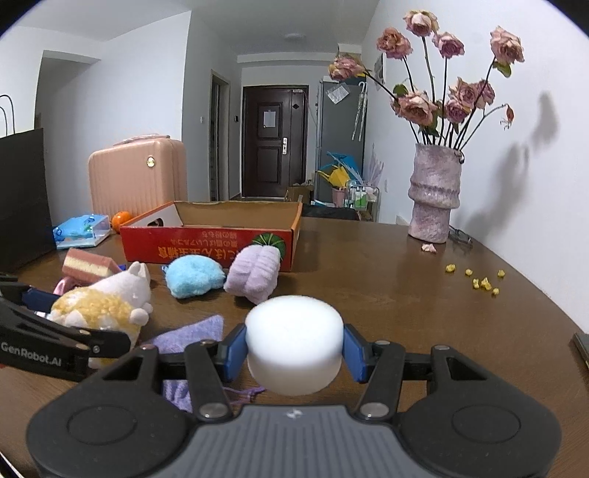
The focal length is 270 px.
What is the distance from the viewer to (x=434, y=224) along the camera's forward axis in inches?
23.41

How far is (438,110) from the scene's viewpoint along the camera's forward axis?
1.516 ft

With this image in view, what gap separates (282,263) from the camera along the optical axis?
431mm

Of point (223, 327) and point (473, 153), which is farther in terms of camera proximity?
point (473, 153)

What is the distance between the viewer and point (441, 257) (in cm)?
52.5

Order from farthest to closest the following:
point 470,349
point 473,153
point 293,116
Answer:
point 293,116 → point 473,153 → point 470,349

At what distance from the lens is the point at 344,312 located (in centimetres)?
34.0

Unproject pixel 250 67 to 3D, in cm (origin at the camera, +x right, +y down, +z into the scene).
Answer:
(-77.9, -346.1, 383.5)

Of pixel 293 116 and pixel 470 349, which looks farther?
pixel 293 116

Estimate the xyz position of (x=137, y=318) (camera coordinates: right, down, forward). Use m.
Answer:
(-0.111, 0.037, 0.167)

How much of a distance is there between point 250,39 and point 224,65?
1.842 feet

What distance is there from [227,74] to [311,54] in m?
1.41

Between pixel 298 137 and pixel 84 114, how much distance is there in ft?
11.45

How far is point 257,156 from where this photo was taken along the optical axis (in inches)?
181.08

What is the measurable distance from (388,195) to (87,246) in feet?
5.89

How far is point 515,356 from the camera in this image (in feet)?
0.79

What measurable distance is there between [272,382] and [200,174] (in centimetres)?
349.2

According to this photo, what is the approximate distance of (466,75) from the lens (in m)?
0.63

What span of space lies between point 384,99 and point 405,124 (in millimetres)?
667

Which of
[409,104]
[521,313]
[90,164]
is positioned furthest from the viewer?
[90,164]

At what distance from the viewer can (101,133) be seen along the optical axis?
8.093 ft

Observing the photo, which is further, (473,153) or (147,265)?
(473,153)

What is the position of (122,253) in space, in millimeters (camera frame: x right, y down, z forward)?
(-361, -26, 493)
